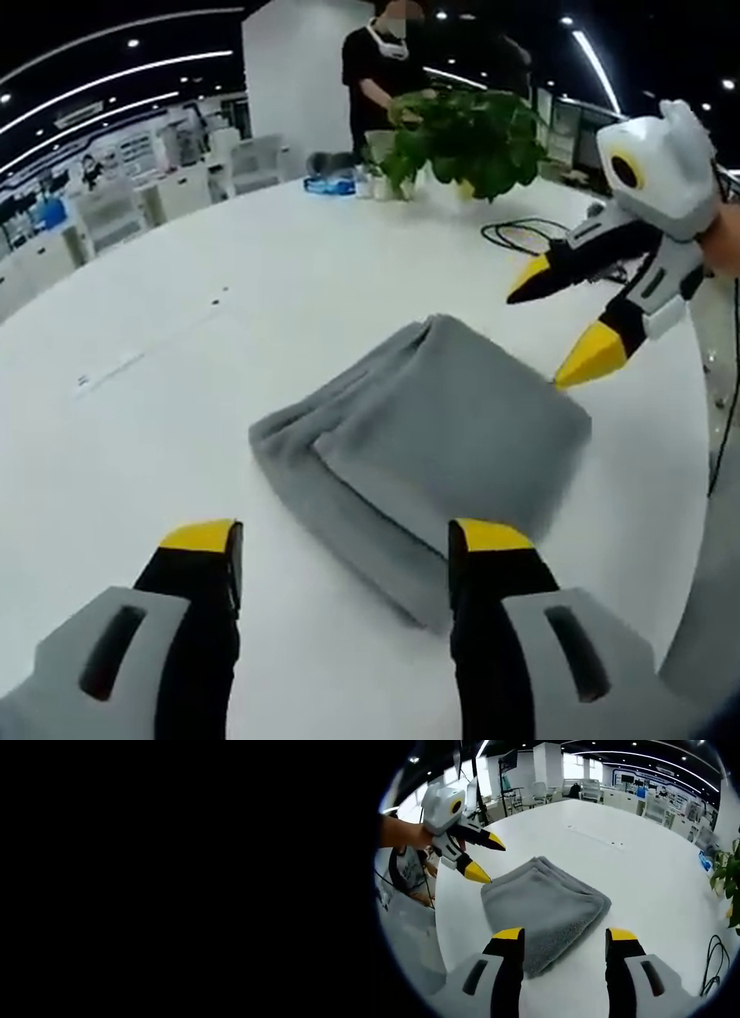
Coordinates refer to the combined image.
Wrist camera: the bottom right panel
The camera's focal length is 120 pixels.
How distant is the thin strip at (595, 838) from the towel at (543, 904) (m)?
About 0.318m.
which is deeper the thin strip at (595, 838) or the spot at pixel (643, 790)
The spot at pixel (643, 790) is farther.
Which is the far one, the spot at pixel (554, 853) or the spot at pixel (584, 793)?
The more distant is the spot at pixel (584, 793).
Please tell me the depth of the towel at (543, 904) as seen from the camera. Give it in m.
Maybe 0.188m.
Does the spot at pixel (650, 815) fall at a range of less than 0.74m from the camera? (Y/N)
N
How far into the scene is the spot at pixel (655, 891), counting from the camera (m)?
Somewhere near 0.230m.
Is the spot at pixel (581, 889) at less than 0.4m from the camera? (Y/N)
Y
